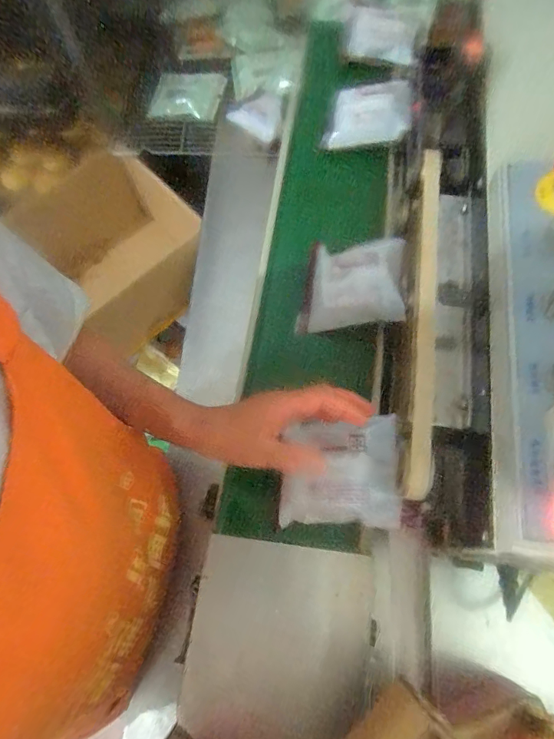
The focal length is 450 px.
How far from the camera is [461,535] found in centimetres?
35.0

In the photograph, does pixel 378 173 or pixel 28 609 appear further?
pixel 378 173

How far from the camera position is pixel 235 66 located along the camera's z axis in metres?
0.845

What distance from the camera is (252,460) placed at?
0.337 meters

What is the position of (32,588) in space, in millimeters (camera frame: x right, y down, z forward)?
(-137, 123, 250)

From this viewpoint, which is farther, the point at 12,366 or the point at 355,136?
the point at 355,136

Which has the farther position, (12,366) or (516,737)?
(516,737)

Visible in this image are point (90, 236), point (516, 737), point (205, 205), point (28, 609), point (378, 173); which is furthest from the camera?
point (90, 236)

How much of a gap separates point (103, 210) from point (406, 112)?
0.794 meters

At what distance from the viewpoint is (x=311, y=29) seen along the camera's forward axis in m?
0.728

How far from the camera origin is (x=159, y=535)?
0.442 metres

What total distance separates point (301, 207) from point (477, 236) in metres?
0.275

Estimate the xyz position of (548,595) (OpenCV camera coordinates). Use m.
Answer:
(0.323, 0.269, 0.530)

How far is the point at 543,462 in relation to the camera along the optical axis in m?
0.277

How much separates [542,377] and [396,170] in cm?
36.9

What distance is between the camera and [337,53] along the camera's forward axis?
0.698 metres

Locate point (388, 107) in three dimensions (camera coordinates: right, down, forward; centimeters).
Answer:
(14.4, -33.7, 57.4)

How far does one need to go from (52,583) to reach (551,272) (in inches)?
15.42

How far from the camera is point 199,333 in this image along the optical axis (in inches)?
28.80

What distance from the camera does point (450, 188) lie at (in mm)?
480

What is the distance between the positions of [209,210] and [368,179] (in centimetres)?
30.9

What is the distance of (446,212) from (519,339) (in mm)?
202

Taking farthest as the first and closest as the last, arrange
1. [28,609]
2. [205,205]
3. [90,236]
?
[90,236]
[205,205]
[28,609]
